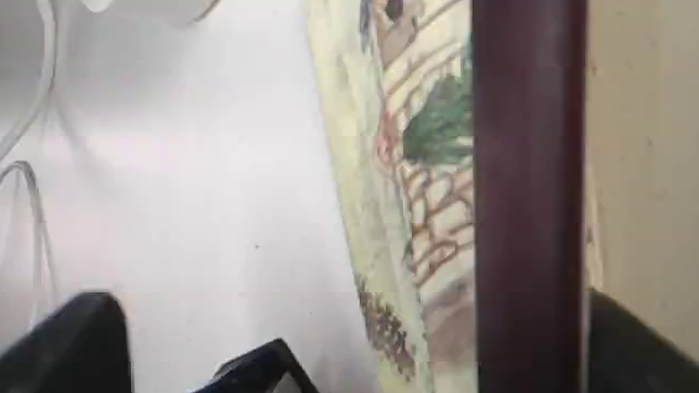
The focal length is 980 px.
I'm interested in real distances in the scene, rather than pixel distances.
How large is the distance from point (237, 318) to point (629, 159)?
154 millimetres

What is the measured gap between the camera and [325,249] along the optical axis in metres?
0.217

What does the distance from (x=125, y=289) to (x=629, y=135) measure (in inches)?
10.67

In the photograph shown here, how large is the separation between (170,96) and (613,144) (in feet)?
0.680

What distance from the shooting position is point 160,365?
0.326 metres

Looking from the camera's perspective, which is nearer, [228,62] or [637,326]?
[637,326]

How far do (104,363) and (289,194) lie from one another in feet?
0.415

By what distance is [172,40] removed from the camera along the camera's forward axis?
1.037ft

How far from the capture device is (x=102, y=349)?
0.108 meters

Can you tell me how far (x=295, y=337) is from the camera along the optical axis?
23.2cm

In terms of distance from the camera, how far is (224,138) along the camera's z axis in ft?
0.895

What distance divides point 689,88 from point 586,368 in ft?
0.132

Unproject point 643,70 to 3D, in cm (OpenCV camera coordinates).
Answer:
(3.8, -1.7, 12.8)

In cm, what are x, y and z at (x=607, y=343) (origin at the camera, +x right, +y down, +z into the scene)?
(2.6, 1.5, 10.1)

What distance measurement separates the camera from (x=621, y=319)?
10.7 cm

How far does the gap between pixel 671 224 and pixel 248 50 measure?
0.154 metres

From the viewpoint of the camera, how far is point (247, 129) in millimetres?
256

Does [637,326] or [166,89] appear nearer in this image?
[637,326]

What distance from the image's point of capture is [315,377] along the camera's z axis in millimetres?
224

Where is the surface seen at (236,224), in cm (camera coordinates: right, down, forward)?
(-3.0, 0.8, 26.4)
